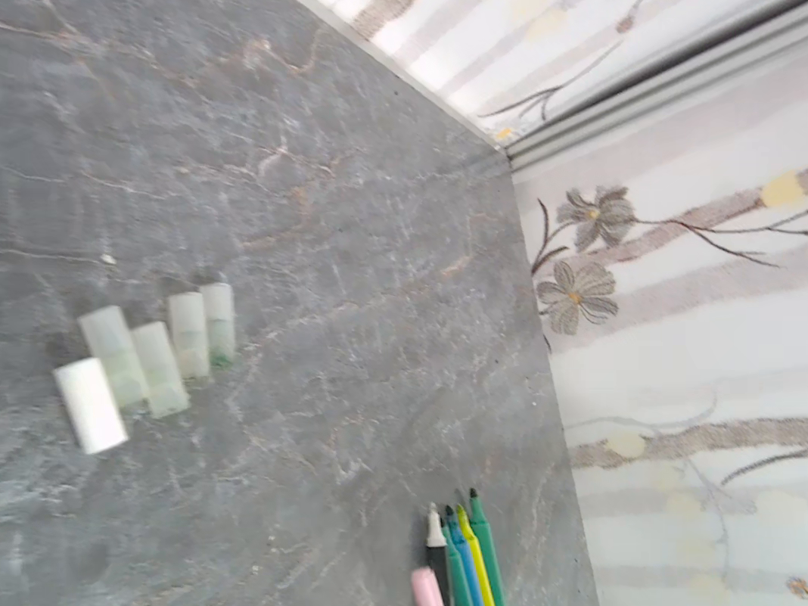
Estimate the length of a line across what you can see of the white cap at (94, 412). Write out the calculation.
True size ≈ 3.1 cm
Endpoints: (75, 362), (107, 447)
Size in pixels = √((107 - 75)² + (447 - 362)²) = 91 px
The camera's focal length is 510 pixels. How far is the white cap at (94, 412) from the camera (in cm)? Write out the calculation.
Depth = focal length · true size / size in pixels = 510 · 3.1 / 91 = 17.4 cm
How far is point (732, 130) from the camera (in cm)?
61.4
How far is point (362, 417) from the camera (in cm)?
32.7
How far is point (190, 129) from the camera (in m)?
0.259
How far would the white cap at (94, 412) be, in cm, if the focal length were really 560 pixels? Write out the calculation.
Depth = focal length · true size / size in pixels = 560 · 3.1 / 91 = 19.1 cm
